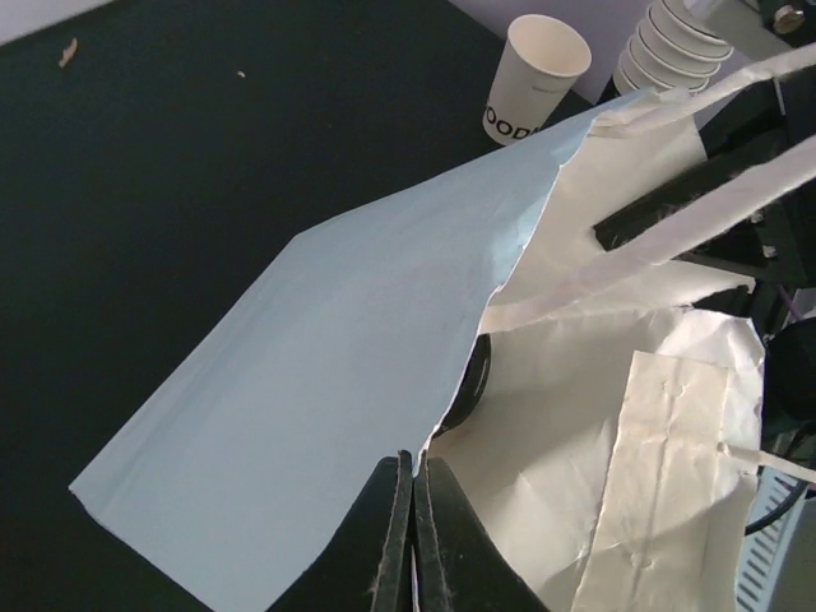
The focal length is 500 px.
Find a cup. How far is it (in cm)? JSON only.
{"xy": [545, 56], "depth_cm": 48.9}
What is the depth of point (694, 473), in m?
0.23
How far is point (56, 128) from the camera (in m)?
0.45
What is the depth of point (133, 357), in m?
0.38
